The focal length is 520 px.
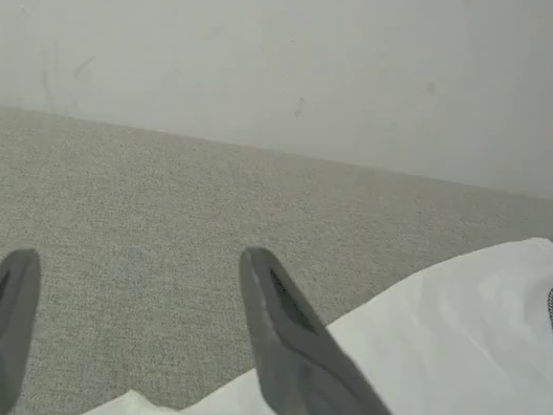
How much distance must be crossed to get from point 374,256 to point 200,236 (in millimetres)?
97

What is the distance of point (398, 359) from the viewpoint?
0.763 feet

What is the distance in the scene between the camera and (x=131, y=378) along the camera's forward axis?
0.181 meters

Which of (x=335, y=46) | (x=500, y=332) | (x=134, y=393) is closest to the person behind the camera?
(x=134, y=393)

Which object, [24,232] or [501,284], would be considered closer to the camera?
[24,232]

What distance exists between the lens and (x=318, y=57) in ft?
1.717

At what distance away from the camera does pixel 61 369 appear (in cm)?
17.4

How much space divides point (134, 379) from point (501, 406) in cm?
15.0

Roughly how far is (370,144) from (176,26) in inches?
9.65

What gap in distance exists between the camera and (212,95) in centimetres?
52.6

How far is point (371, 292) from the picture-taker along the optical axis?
0.881 feet

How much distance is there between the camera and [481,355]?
0.826 feet

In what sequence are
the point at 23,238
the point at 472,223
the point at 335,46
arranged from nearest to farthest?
the point at 23,238 < the point at 472,223 < the point at 335,46

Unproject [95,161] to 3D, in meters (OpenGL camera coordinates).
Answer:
(-0.112, 0.028, -0.307)

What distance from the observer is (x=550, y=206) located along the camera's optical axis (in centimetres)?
45.8

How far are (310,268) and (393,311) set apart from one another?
0.042 meters

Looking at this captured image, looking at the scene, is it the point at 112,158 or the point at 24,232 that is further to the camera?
the point at 112,158

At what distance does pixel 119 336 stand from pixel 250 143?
39.3 centimetres

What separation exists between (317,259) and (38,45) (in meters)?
0.358

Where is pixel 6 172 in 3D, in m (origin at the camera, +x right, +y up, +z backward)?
(-0.150, 0.019, -0.267)

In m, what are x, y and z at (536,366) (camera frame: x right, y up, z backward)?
(0.113, -0.070, -0.260)

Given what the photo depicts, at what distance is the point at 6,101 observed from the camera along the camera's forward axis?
0.486 metres

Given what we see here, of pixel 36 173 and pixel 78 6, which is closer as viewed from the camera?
pixel 36 173
